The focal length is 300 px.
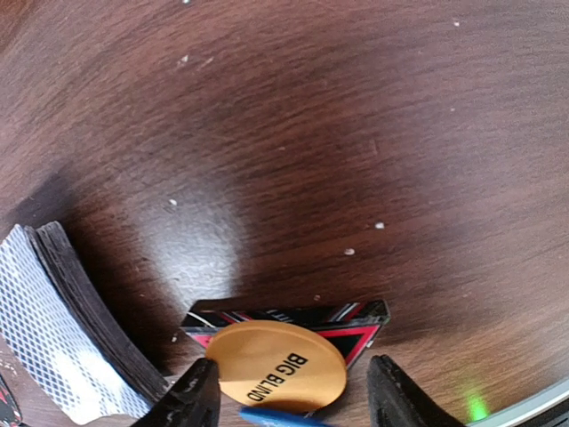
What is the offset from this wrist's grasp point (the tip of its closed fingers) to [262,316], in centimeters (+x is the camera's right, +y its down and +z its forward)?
(-1.0, -2.0, 0.4)

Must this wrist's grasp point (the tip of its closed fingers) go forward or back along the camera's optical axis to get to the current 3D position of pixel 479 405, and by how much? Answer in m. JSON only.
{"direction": "forward", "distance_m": 0.023}

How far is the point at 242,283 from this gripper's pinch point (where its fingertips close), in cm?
3.6

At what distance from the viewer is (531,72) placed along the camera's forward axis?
6.5cm

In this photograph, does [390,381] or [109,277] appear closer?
[390,381]

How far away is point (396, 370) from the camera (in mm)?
76

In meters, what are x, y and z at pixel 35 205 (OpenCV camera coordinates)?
(-0.103, -0.002, 0.092)

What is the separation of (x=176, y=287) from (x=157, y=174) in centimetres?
4.0

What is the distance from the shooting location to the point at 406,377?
0.073m

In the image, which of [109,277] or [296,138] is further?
[109,277]

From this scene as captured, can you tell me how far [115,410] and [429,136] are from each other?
0.500 feet

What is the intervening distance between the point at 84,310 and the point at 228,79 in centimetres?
8.8

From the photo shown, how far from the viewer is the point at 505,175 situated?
7.7 centimetres

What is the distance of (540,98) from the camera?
0.221 ft

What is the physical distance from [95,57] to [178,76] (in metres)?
0.032

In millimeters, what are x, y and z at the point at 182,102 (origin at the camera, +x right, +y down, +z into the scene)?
(-30, -30, 77)

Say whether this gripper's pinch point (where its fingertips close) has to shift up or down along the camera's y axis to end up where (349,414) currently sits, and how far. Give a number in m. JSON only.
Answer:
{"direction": "down", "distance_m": 0.040}

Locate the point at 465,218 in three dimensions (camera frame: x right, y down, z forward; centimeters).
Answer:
(5.5, 0.2, 8.3)

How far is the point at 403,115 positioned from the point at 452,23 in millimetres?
32

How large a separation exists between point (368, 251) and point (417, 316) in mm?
34

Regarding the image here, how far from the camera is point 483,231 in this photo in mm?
84

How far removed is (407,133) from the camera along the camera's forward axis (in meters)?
0.076

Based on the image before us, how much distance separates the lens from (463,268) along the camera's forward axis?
88 mm

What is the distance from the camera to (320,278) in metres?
0.092
